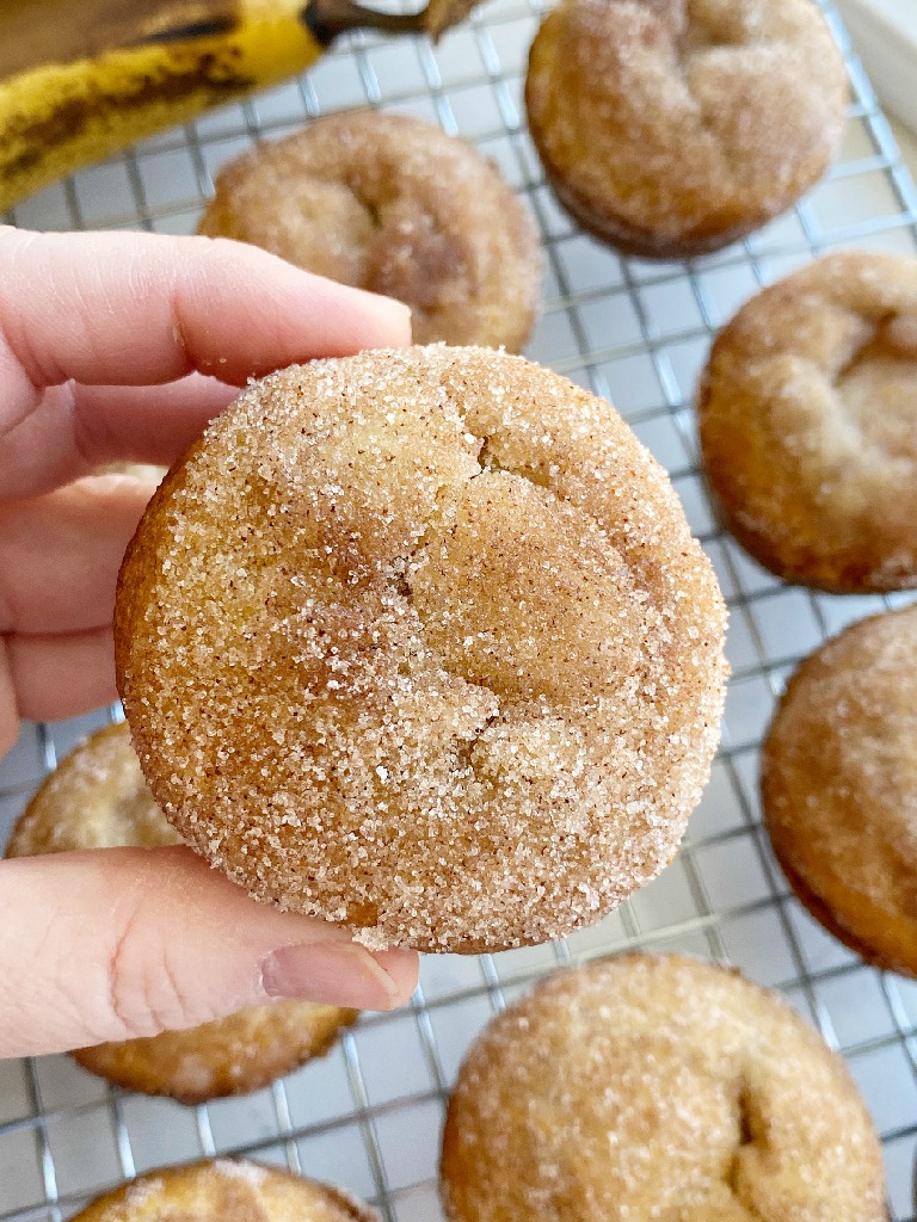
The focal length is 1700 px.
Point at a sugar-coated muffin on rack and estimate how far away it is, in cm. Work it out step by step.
Position in the image: (423, 649)
Edge pixels: (194, 449), (668, 859)
Apparent span = sqrt((668 - 194)^2 + (859 - 449)^2) = 627 px
Actual span: about 6.8 cm
Distance = focal length * actual span / apparent span = 1700 * 6.8 / 627 = 18.4 cm
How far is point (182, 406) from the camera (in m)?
0.255
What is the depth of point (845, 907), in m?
0.264
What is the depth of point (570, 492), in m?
0.187
